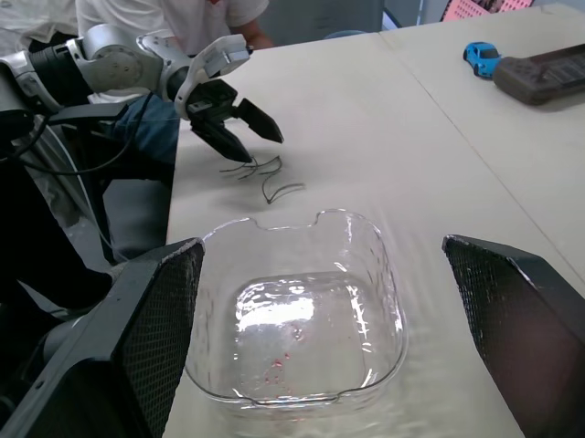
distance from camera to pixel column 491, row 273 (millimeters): 79
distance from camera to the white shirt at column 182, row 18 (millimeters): 883
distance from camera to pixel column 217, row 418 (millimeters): 274
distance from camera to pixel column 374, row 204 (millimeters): 407
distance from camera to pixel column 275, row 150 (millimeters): 483
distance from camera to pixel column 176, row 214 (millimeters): 420
